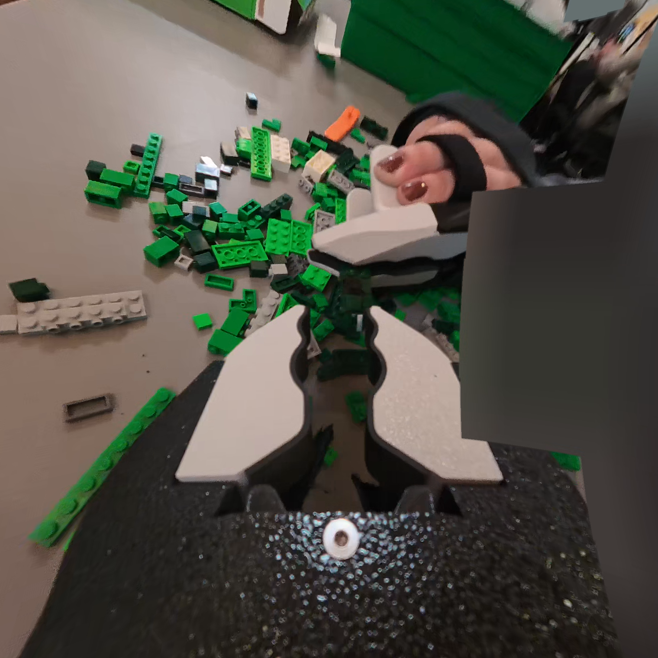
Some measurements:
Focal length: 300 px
Prompt: Distance, the grey table at pixel (x=77, y=90) to the grey studded plate at pixel (x=77, y=312) in inches?
Response: 7.6

Prompt: is point (x=180, y=176) more distant from the lens than the grey studded plate at pixel (x=77, y=312)
(yes/no)
Response: Yes.

Prompt: depth from camera for point (x=254, y=639)
I need it in inches.
Response: 1.6

Prompt: Guess how far point (x=424, y=72) is from the lens. I need it in inches.
Response: 16.5

Prompt: Please identify which of the grey table at pixel (x=77, y=90) and point (x=302, y=499) is nearest the camera.
Response: point (x=302, y=499)

